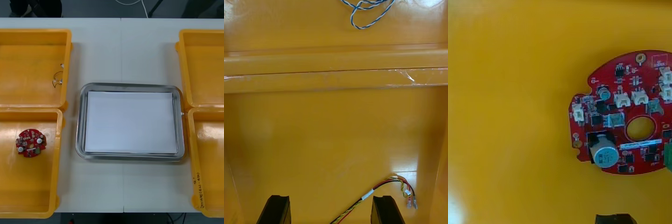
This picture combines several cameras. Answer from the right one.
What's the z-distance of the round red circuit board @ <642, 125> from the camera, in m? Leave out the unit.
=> 0.236
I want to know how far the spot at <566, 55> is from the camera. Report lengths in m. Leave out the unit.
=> 0.217
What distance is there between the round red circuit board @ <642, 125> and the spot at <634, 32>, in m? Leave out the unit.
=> 0.061
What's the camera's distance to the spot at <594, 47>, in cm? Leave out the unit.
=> 21.7
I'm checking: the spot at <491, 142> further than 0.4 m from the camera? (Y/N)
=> N
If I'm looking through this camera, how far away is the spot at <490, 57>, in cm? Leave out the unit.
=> 21.1
